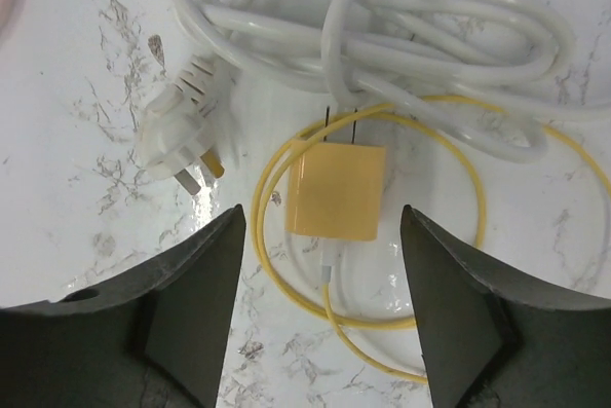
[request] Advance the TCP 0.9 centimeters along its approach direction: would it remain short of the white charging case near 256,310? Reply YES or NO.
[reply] I can't tell, because I don't see any white charging case.
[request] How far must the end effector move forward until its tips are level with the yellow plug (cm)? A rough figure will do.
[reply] 2 centimeters
